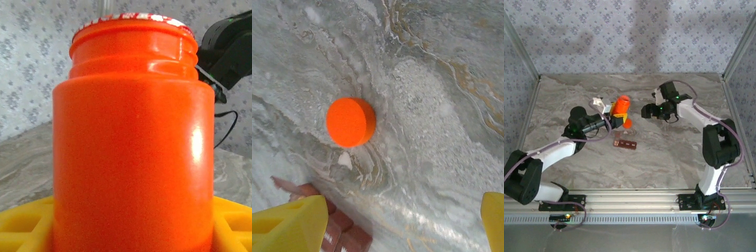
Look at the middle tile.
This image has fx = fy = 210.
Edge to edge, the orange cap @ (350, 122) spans 5.5 cm.
